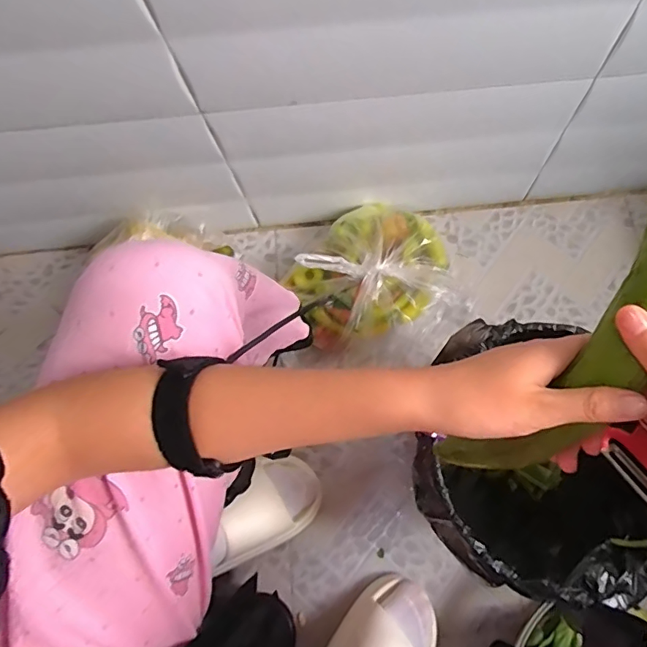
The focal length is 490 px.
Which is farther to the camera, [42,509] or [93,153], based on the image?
[93,153]

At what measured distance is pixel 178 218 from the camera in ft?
2.34

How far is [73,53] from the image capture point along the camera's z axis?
51.1cm

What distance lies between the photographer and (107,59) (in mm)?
536

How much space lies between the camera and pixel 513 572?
43.1 cm

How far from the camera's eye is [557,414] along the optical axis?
0.868 ft

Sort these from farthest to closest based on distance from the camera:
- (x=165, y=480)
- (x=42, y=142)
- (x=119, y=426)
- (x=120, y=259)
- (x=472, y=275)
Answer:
(x=472, y=275) > (x=42, y=142) > (x=165, y=480) > (x=120, y=259) > (x=119, y=426)

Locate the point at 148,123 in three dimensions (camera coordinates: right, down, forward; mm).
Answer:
(-199, -232, 567)

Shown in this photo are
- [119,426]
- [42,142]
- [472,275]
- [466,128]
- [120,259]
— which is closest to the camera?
[119,426]

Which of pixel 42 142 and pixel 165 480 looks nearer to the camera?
pixel 165 480

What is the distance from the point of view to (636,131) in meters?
0.63

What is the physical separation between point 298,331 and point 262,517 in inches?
9.40

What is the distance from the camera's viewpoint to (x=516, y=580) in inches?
16.98

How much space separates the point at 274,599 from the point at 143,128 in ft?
1.94

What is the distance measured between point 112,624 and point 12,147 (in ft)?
1.66

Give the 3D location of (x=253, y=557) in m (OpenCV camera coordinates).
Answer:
(-0.087, 0.303, 0.686)

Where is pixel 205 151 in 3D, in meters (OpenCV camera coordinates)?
(-0.148, -0.224, 0.628)

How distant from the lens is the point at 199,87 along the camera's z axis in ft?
1.65

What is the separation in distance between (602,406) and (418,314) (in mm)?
476

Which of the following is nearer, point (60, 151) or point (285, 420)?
point (285, 420)

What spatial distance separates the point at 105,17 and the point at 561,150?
1.969ft

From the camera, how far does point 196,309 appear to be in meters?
0.36

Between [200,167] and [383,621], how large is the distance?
2.054 feet
